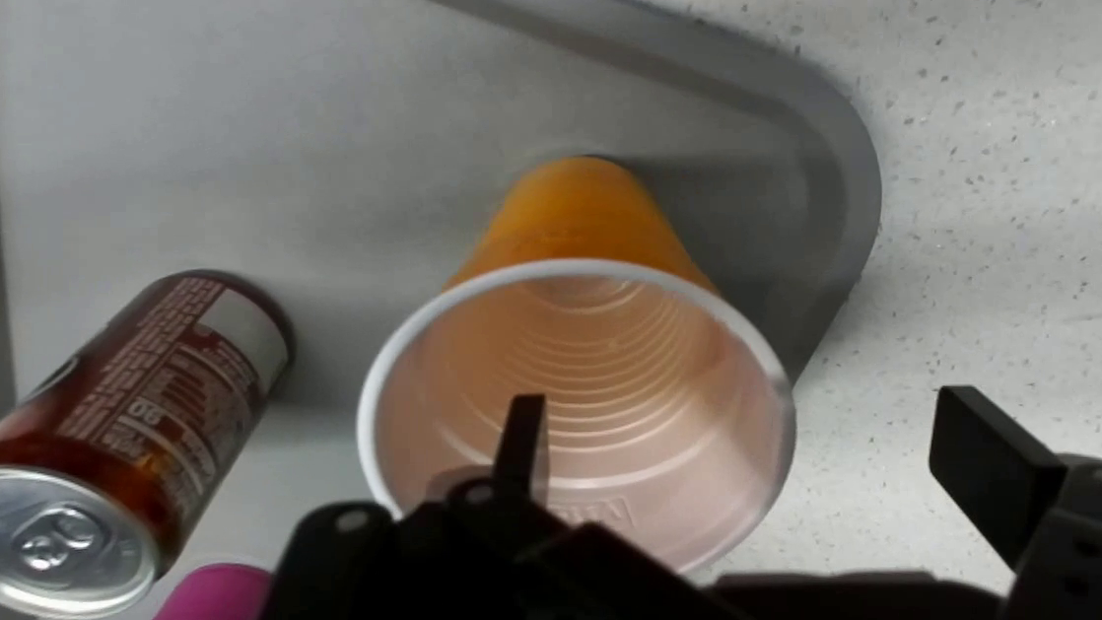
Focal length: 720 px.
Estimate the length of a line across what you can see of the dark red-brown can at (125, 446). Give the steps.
Real span ≈ 5.7 cm
Opposite edges: (57, 370), (194, 523)
Apparent span = √((194 − 57)² + (523 − 370)²) = 205 px
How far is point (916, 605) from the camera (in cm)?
8.8
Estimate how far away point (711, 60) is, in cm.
21.7
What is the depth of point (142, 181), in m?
0.24
